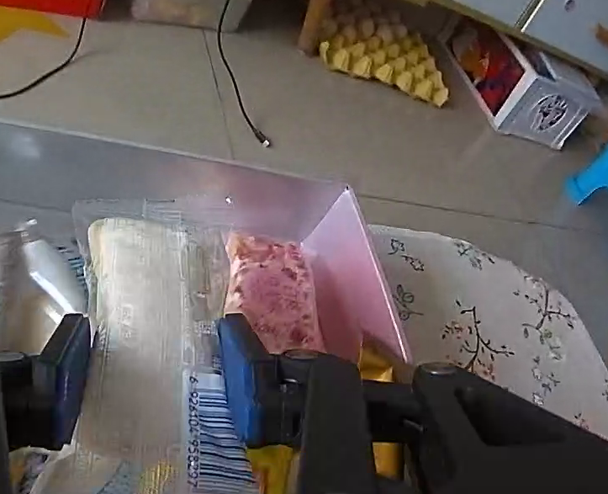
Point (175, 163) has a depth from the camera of 0.247 m.
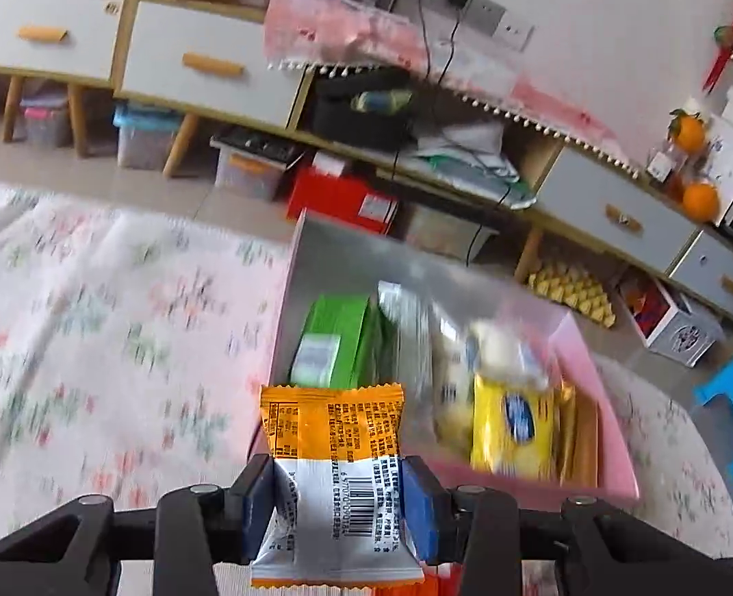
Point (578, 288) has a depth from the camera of 1.317 m.
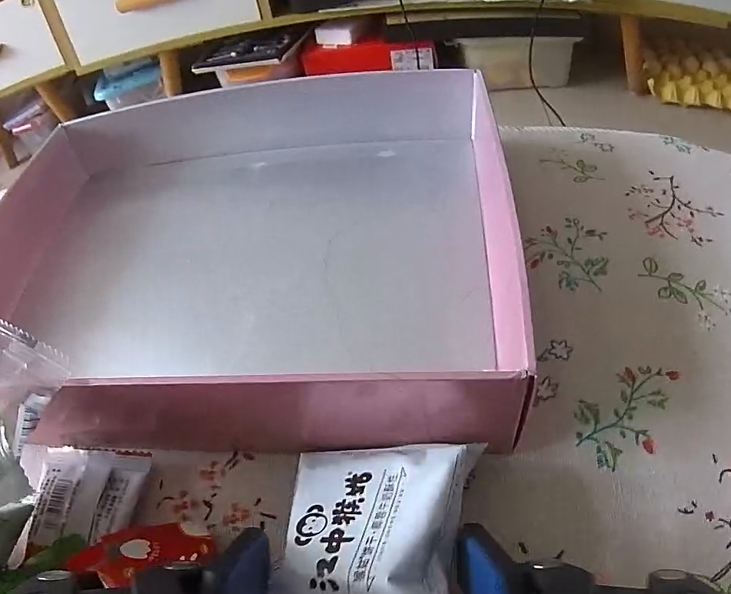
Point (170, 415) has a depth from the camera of 0.179 m.
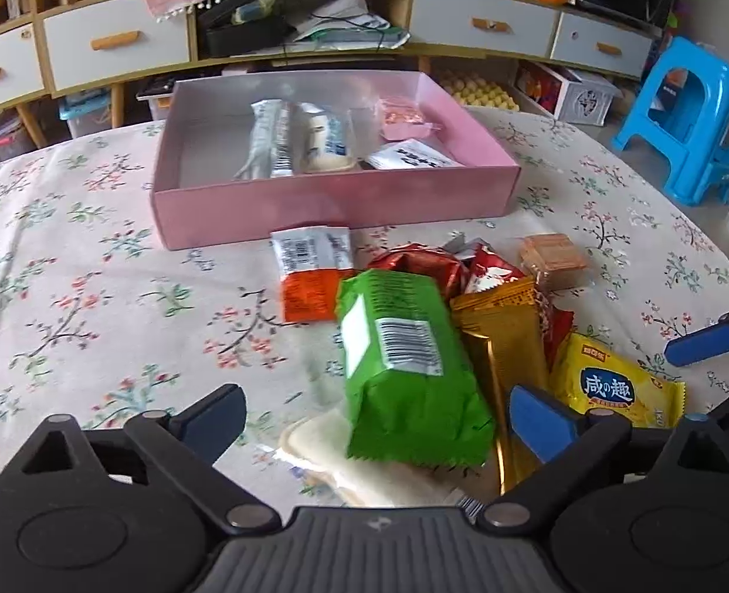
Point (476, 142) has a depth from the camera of 0.342 m.
